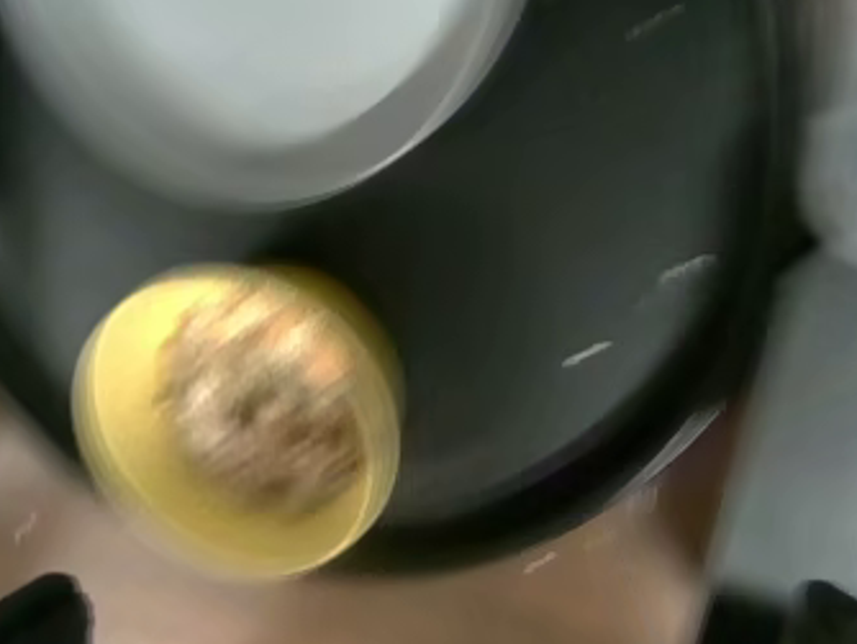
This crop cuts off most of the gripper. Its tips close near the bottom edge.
I need to move sideways to line up with the yellow bowl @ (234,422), and the move is 80 mm to the left.
Projected onto the approach axis, the distance from the fingertips to the yellow bowl comes to 211 mm.
